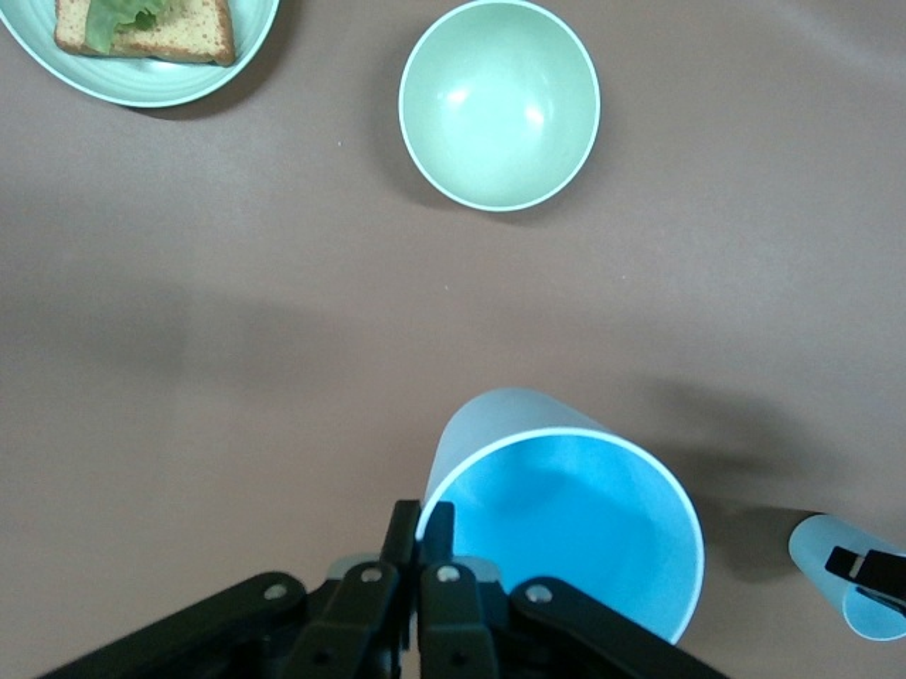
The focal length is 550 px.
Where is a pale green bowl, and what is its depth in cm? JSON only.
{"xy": [499, 88], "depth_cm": 40.4}
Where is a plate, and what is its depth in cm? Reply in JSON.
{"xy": [146, 84], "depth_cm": 39.3}
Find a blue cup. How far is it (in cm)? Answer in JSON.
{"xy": [558, 498], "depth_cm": 22.1}
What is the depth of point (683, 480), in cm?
48.7
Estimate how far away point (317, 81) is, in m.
0.406
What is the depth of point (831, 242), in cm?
45.3
